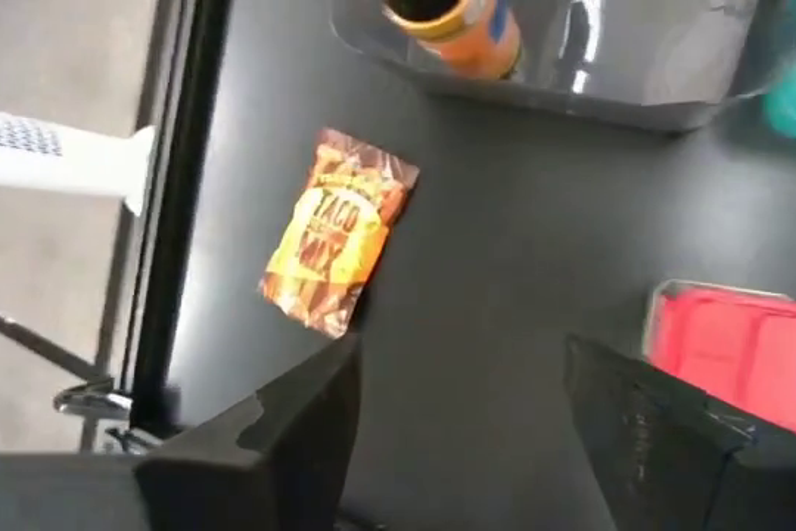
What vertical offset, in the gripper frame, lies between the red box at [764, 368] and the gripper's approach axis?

down 0.037 meters

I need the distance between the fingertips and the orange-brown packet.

about 0.214 meters

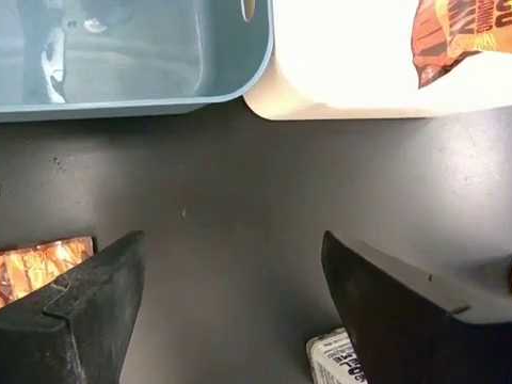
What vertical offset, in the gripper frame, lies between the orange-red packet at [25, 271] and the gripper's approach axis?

down 0.058 meters

